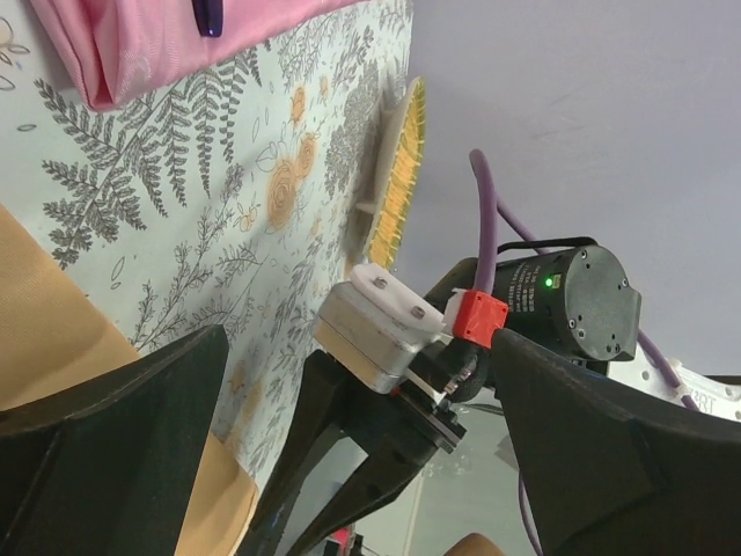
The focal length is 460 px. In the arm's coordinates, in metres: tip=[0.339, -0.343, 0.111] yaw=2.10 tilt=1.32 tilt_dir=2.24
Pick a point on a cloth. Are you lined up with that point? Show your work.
Cloth: at (124, 49)
Going straight down, the gripper lands at: (122, 289)
Error right in the image ≈ 0.013 m
Error up in the image ≈ 0.080 m
Image right, in the arm's axes = (cos(yaw), sin(yaw)) = (cos(2.10), sin(2.10)) = (-0.505, 0.863)
Image up, in the arm's axes = (-sin(yaw), cos(yaw)) = (-0.863, -0.505)
Move = error right × image right + error up × image up = 0.013 × (-0.505, 0.863) + 0.080 × (-0.863, -0.505) = (-0.076, -0.029) m
New position = tip + move = (0.339, -0.343) + (-0.076, -0.029) = (0.263, -0.372) m
Length of the move = √((-0.076)² + (-0.029)²) = 0.081 m
Lined up (within 0.02 m)? 0.081 ≥ 0.02, so no
